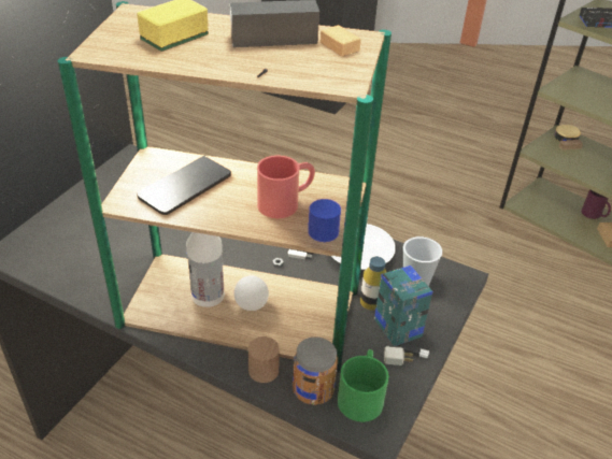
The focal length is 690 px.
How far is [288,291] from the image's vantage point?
53.69 inches

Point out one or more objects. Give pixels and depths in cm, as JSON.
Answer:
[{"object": "mug", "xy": [280, 191], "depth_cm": 108.3}, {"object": "box", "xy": [402, 304], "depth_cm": 120.8}, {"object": "plug", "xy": [395, 356], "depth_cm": 123.6}, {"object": "block", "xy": [340, 41], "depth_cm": 96.4}]

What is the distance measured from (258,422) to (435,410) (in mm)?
504

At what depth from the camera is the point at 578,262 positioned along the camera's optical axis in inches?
97.69

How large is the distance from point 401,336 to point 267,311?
0.26 meters

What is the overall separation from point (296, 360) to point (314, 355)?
0.03 metres

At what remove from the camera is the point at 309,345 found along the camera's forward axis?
1.14m

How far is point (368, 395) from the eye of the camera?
1.10m

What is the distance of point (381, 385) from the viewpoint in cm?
117.1

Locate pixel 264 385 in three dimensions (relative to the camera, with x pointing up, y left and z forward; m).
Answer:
(-0.273, 0.073, 1.198)

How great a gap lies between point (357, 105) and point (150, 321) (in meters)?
0.63

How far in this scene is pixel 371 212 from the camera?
2655 millimetres

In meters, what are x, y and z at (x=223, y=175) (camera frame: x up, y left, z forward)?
(0.092, 0.142, 1.187)

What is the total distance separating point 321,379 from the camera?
1.12 meters

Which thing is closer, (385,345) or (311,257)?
(385,345)

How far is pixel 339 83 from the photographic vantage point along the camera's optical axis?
3.000 feet

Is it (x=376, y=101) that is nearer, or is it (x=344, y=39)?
(x=344, y=39)
